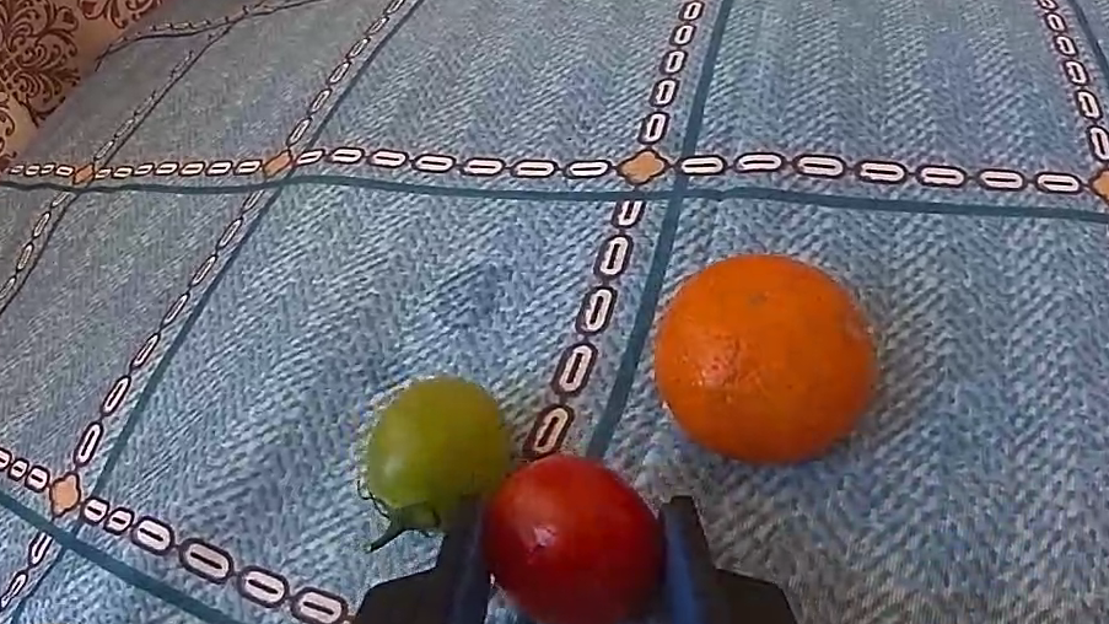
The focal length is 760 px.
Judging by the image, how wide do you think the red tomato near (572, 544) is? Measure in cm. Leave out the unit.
3.0
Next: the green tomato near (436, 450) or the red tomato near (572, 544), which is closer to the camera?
red tomato
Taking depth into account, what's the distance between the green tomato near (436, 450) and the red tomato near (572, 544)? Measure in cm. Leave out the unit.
3.4
